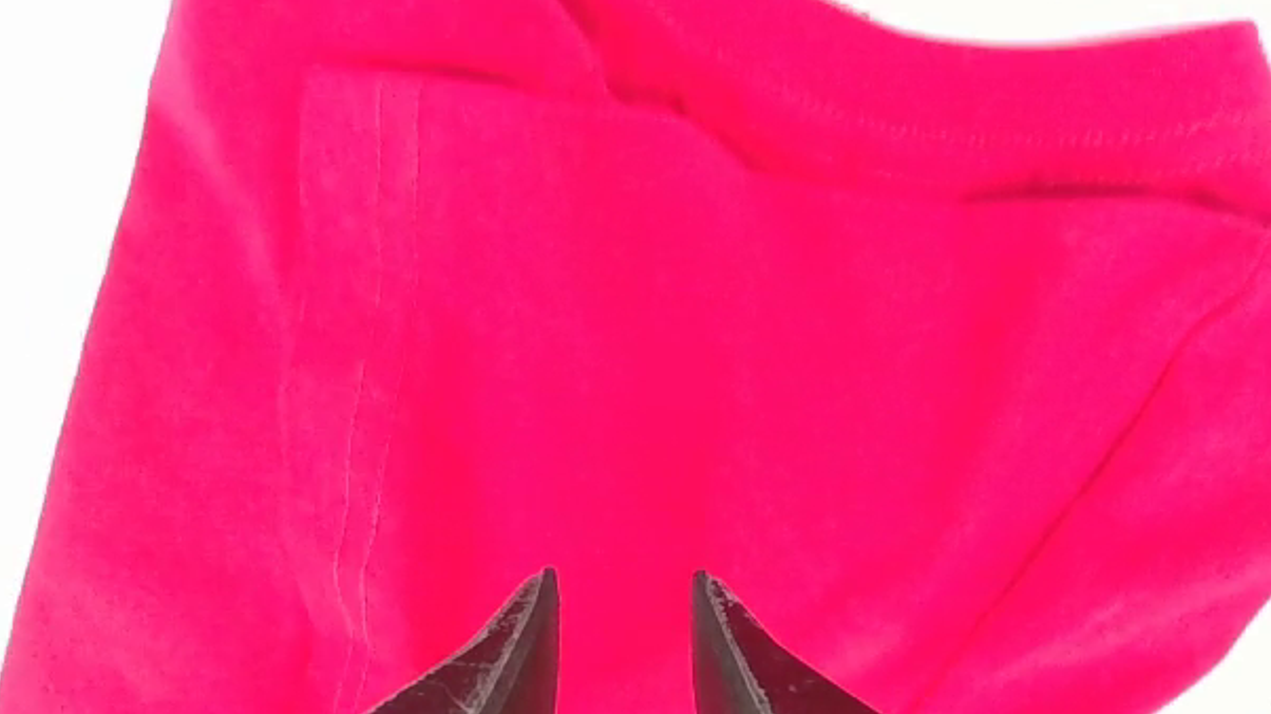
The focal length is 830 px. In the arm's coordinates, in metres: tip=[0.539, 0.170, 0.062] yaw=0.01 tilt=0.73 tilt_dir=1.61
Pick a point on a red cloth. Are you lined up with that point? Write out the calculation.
Red cloth: pixel (621, 277)
Going straight down, the gripper lands at: (629, 550)
Gap right in the picture ≈ -0.001 m
Gap up in the picture ≈ 0.059 m
Picture right, in the arm's axes = (cos(yaw), sin(yaw)) = (cos(0.01), sin(0.01)) = (1.000, 0.010)
Picture up, in the arm's axes = (-sin(yaw), cos(yaw)) = (-0.010, 1.000)
Move = gap right * picture right + gap up * picture up = -0.001 * (1.000, 0.010) + 0.059 * (-0.010, 1.000) = (-0.002, 0.059) m
Target = tip + move = (0.539, 0.170) + (-0.002, 0.059) = (0.537, 0.229) m
Length of the move = sqrt((-0.002)^2 + 0.059^2) = 0.059 m
Lined up (within 0.02 m)? 0.059 >= 0.02, so no
